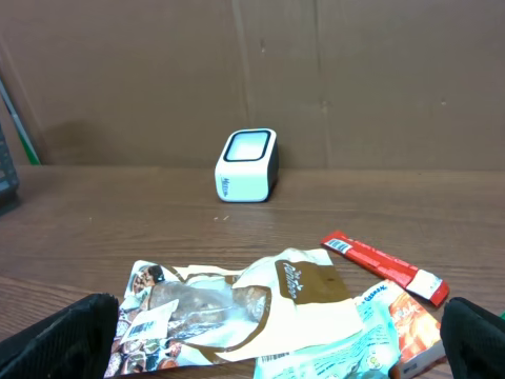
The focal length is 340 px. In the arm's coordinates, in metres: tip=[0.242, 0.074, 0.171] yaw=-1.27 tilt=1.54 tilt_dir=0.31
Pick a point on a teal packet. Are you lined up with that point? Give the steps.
Teal packet: at (361, 357)
Where the gripper would land if lowered straight down: below the image
Gap right in the image: about 0.039 m
Gap up in the image: about 0.094 m
Image right, in the arm's axes = (cos(yaw), sin(yaw)) = (cos(-1.27), sin(-1.27)) = (0.296, -0.955)
Image up, in the arm's axes = (-sin(yaw), cos(yaw)) = (0.955, 0.296)
Move = gap right * image right + gap up * image up = 0.039 * (0.296, -0.955) + 0.094 * (0.955, 0.296) = (0.101, -0.009) m
Goal = tip + move = (0.242, 0.074) + (0.101, -0.009) = (0.343, 0.065) m
Length of the move = sqrt(0.101^2 + (-0.009)^2) = 0.101 m
Lined up (within 0.02 m)? 0.101 >= 0.02, so no
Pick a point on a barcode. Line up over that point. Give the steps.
Barcode: at (336, 243)
Where the gripper would land if lowered straight down: below the image
Gap right in the image: about 0.044 m
Gap up in the image: about 0.280 m
Image right, in the arm's axes = (cos(yaw), sin(yaw)) = (cos(-1.27), sin(-1.27)) = (0.296, -0.955)
Image up, in the arm's axes = (-sin(yaw), cos(yaw)) = (0.955, 0.296)
Move = gap right * image right + gap up * image up = 0.044 * (0.296, -0.955) + 0.280 * (0.955, 0.296) = (0.280, 0.041) m
Goal = tip + move = (0.242, 0.074) + (0.280, 0.041) = (0.522, 0.115) m
Length of the move = sqrt(0.280^2 + 0.041^2) = 0.283 m
Lined up before the move (within 0.02 m)? 0.283 >= 0.02, so no
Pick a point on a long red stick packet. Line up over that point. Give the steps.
Long red stick packet: at (412, 278)
Where the gripper would land if lowered straight down: below the image
Gap right in the image: about 0.111 m
Gap up in the image: about 0.199 m
Image right, in the arm's axes = (cos(yaw), sin(yaw)) = (cos(-1.27), sin(-1.27)) = (0.296, -0.955)
Image up, in the arm's axes = (-sin(yaw), cos(yaw)) = (0.955, 0.296)
Move = gap right * image right + gap up * image up = 0.111 * (0.296, -0.955) + 0.199 * (0.955, 0.296) = (0.223, -0.047) m
Goal = tip + move = (0.242, 0.074) + (0.223, -0.047) = (0.465, 0.027) m
Length of the move = sqrt(0.223^2 + (-0.047)^2) = 0.228 m
Lined up before the move (within 0.02 m)? 0.228 >= 0.02, so no
